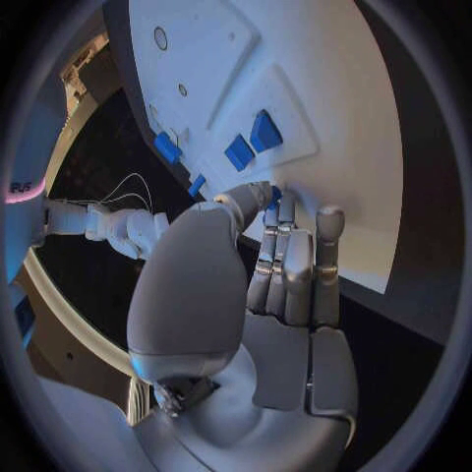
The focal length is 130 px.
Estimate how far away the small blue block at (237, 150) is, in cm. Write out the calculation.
True size ~ 1.8 cm
Edge pixels: (231, 144), (248, 161)
Apparent size = sqrt((248 - 231)**2 + (161 - 144)**2) = 24 px
Depth = focal length * true size / apparent size = 130 * 1.8 / 24 = 9.8 cm
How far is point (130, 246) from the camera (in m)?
0.285
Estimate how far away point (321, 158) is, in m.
0.074
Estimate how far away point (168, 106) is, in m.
0.134
